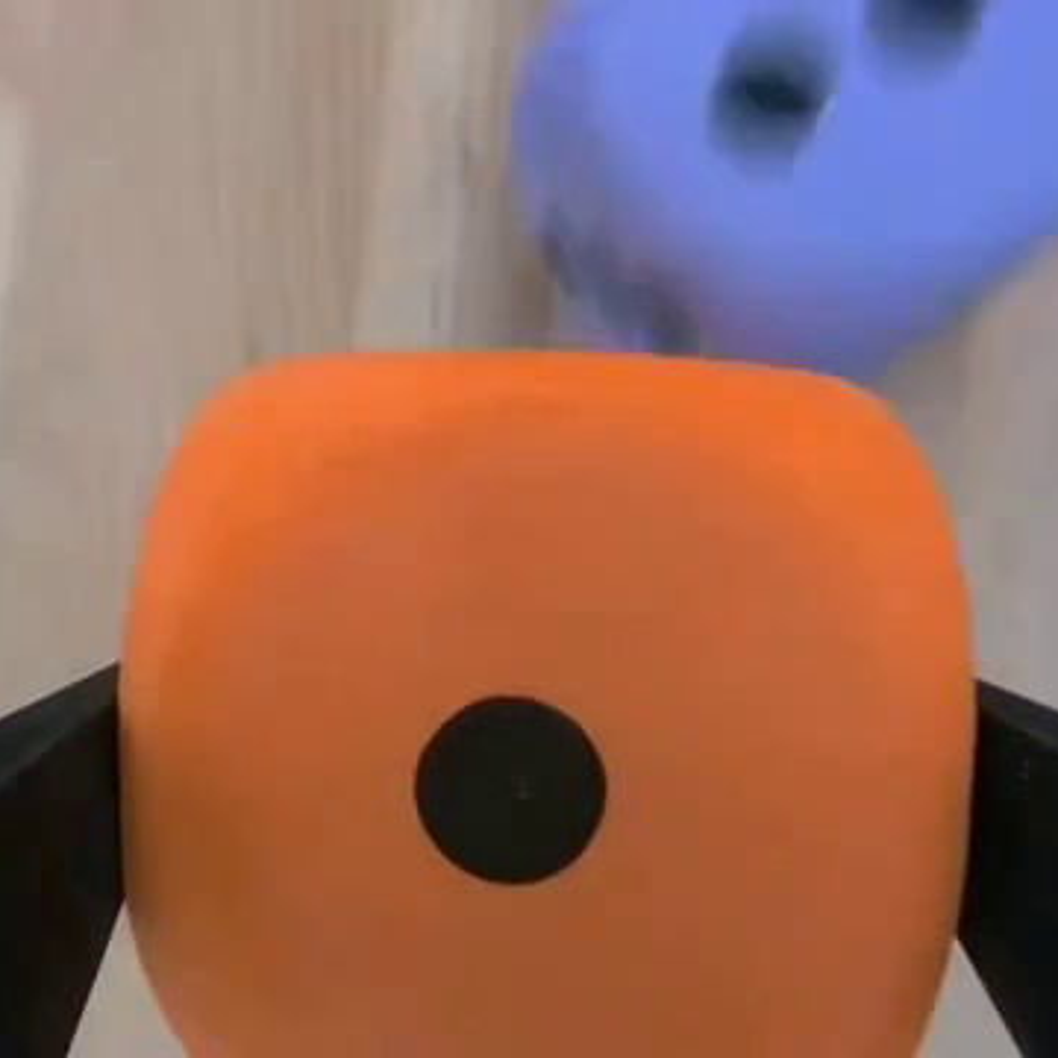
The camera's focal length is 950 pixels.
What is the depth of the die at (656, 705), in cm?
8.0
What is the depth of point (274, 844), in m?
0.079
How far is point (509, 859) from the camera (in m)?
0.076
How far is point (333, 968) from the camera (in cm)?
7.8
